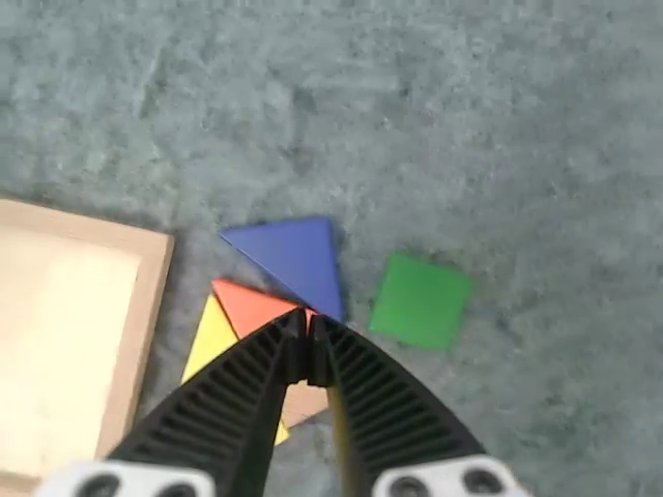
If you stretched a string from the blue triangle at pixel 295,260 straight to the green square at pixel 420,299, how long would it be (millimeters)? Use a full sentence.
The distance separating the blue triangle at pixel 295,260 and the green square at pixel 420,299 is roughly 54 millimeters.
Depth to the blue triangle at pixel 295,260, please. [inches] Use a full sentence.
Along the camera's viewing axis, the blue triangle at pixel 295,260 is 7.5 inches out.
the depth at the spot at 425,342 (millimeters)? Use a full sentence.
In camera coordinates, the spot at 425,342 has a depth of 196 millimeters.
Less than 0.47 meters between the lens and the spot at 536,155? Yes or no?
yes
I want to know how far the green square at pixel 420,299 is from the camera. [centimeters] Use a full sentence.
The distance between the lens and the green square at pixel 420,299 is 19.5 centimeters.
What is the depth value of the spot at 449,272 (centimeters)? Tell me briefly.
The spot at 449,272 is at a depth of 19.6 centimeters.
